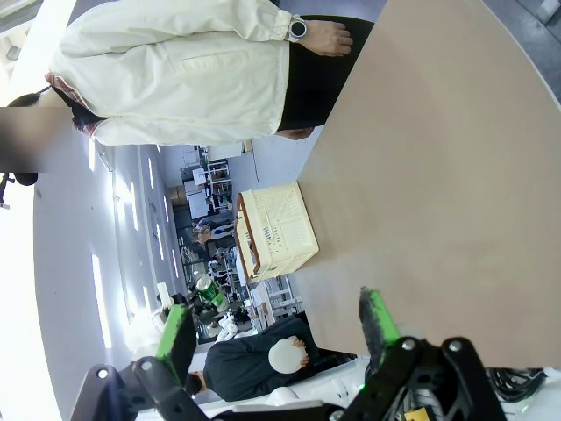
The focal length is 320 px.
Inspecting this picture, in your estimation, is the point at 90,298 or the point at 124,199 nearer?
the point at 90,298

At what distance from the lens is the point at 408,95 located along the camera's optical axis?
45.7cm

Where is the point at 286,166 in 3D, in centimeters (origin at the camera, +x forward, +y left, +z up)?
(339.2, -6.4, 57.6)

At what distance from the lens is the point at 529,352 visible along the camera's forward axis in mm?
299

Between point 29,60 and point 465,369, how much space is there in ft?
12.340

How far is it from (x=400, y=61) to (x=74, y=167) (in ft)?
12.289

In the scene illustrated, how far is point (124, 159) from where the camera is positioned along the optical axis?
4.655 m

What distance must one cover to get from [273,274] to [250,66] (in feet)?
2.474

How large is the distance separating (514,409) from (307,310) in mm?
921

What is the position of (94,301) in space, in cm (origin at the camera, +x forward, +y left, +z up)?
(285.4, 197.3, -87.1)

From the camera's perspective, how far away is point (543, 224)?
272mm

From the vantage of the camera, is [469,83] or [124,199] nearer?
[469,83]

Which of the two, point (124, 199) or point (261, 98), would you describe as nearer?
point (261, 98)

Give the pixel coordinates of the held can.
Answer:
(206, 288)

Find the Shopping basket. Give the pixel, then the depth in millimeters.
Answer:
(279,231), 989 millimeters

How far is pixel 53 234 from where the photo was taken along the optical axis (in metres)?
2.348

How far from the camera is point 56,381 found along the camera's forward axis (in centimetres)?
167.6

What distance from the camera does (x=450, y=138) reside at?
394 mm

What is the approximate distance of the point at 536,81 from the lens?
23.6 centimetres
